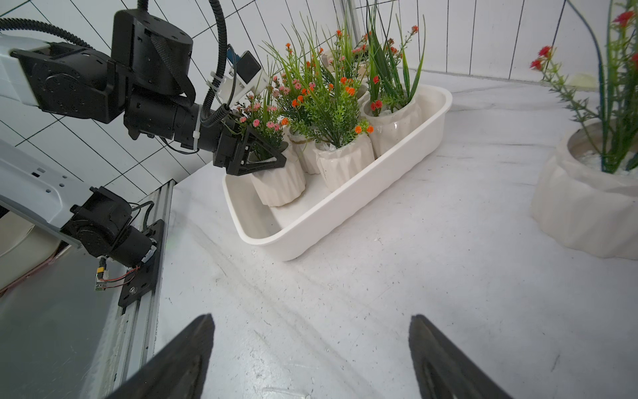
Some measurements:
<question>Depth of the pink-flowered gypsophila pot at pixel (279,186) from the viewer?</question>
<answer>0.373 m</answer>
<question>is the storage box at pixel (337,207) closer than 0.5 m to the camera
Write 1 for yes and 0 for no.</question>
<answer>1</answer>
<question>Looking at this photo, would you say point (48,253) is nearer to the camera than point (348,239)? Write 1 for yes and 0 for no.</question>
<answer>0</answer>
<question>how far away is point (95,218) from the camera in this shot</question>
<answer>0.365 m</answer>
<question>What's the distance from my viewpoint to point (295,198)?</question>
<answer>0.409 m</answer>
